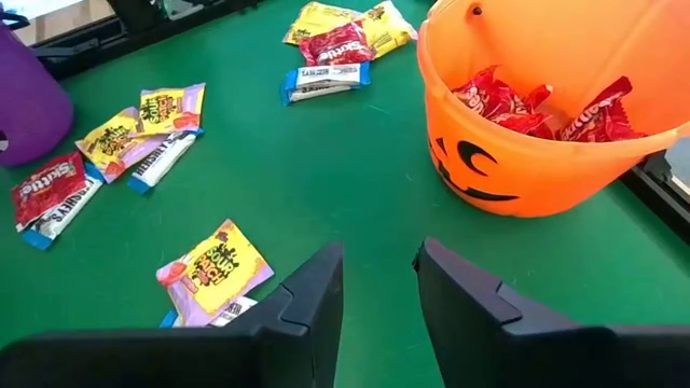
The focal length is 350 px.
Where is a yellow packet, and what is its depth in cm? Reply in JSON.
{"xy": [389, 31], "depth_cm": 42.2}
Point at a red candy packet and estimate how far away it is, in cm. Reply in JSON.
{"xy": [336, 47], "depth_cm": 41.8}
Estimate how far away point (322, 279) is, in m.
0.07
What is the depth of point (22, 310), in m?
0.32
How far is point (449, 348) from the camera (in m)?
0.08
